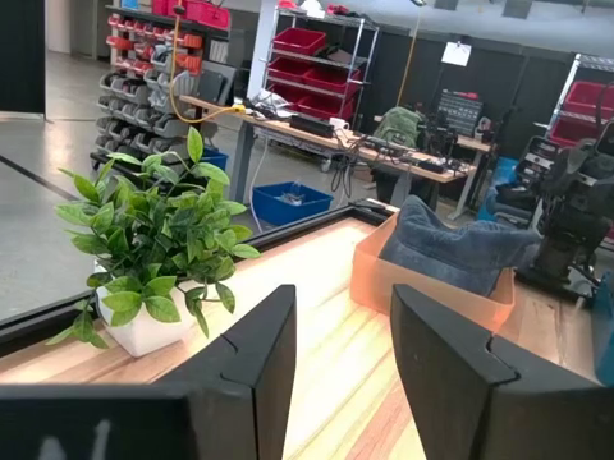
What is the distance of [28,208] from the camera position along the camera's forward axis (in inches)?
102.27

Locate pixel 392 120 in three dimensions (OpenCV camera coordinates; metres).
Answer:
(0.646, -0.829, 3.148)

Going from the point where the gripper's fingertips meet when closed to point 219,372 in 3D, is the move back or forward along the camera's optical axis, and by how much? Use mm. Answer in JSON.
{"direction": "back", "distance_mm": 47}

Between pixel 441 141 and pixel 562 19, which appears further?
pixel 562 19

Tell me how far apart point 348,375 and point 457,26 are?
5100 mm

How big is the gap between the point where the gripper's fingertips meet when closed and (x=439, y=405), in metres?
0.039

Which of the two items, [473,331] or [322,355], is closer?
[473,331]

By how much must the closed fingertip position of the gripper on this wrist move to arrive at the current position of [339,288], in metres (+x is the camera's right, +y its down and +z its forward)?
(0.032, 0.055, 0.428)

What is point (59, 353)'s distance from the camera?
1.069 feet

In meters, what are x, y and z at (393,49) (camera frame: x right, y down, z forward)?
(1.012, -2.120, 4.851)

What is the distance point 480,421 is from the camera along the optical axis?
2.41 inches

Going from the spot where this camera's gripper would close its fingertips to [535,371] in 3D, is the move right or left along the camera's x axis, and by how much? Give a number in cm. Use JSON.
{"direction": "right", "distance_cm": 2.4}

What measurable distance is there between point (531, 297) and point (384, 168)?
1660 millimetres

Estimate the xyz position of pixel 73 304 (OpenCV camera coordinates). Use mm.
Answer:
(-202, 65, 355)

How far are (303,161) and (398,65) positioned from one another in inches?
61.82

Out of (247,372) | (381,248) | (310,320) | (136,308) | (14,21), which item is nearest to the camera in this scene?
(247,372)

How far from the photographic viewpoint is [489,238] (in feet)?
1.700

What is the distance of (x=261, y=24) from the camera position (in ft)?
14.875

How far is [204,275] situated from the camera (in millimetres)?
321

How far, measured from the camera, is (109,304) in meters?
0.260

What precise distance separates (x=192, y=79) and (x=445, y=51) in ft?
9.935

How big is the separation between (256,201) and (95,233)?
9.896ft

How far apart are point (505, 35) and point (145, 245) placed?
511.3cm

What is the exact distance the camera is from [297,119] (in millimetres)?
2595

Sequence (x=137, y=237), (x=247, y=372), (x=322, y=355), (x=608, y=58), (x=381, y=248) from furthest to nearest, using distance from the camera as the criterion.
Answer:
(x=608, y=58), (x=381, y=248), (x=322, y=355), (x=137, y=237), (x=247, y=372)

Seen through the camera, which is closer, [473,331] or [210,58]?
[473,331]

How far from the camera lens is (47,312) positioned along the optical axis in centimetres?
34.5
